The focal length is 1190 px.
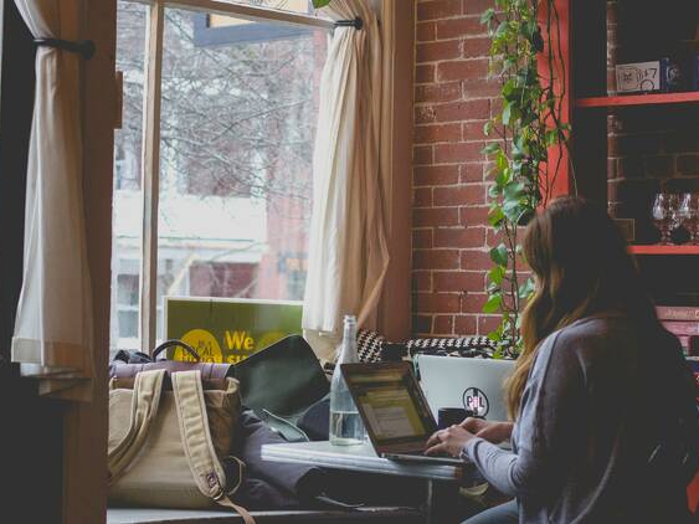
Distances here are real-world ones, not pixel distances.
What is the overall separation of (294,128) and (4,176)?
2.08 meters

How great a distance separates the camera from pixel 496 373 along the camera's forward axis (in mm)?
3003

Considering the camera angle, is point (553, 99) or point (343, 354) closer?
point (343, 354)

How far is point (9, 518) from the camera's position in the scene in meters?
2.76

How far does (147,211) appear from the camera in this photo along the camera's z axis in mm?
4322

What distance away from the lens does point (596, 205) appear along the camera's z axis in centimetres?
262

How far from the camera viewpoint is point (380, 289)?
183 inches

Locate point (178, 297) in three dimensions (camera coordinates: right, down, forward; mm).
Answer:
(-630, 130, 4352)

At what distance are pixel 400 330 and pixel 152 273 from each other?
3.49 ft

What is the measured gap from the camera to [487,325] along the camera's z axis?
465cm

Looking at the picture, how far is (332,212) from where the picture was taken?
4644 millimetres

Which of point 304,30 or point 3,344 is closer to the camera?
point 3,344

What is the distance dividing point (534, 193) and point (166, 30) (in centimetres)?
148

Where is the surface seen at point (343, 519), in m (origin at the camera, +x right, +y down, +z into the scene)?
(-0.02, 0.71, 3.29)

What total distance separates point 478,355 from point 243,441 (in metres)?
1.06

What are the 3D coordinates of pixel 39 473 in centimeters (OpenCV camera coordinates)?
(-73, 50, 279)

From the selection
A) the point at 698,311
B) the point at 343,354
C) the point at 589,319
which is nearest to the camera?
the point at 589,319

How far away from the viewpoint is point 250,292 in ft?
15.2

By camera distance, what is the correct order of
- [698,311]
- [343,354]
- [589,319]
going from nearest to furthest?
[589,319]
[343,354]
[698,311]

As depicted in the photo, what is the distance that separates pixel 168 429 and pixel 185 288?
3.58 feet

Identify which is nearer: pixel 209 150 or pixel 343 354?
pixel 343 354

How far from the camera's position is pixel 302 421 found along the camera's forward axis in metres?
3.72

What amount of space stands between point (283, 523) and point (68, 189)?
3.63ft
